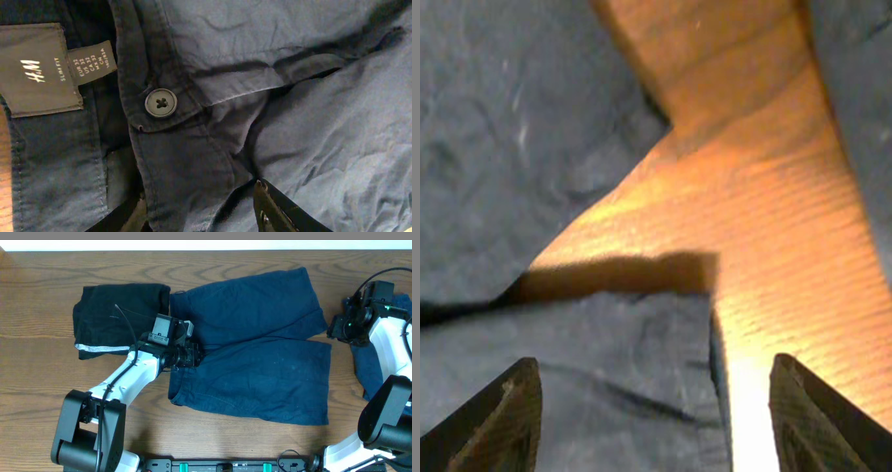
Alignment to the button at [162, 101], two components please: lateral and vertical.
left: 2.3cm and up: 3.1cm
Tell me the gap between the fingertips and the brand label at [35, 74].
approximately 9.1cm
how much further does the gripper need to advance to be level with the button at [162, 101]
approximately 3.0cm
